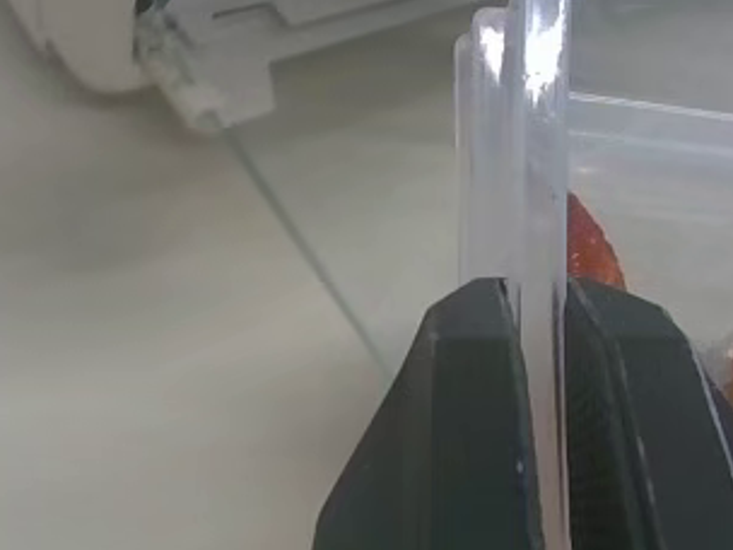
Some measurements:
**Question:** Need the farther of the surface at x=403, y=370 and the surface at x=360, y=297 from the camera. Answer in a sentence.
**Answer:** I think the surface at x=360, y=297.

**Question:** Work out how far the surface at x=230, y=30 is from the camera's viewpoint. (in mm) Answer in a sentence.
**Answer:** The camera is 209 millimeters from the surface at x=230, y=30.

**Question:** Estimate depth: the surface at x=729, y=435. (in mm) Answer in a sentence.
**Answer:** I'd say 67 millimeters.

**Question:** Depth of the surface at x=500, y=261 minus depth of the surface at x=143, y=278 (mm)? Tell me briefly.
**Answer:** Roughly -105 millimeters.

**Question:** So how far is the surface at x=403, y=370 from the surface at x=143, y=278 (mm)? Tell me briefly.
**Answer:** Around 137 millimeters.

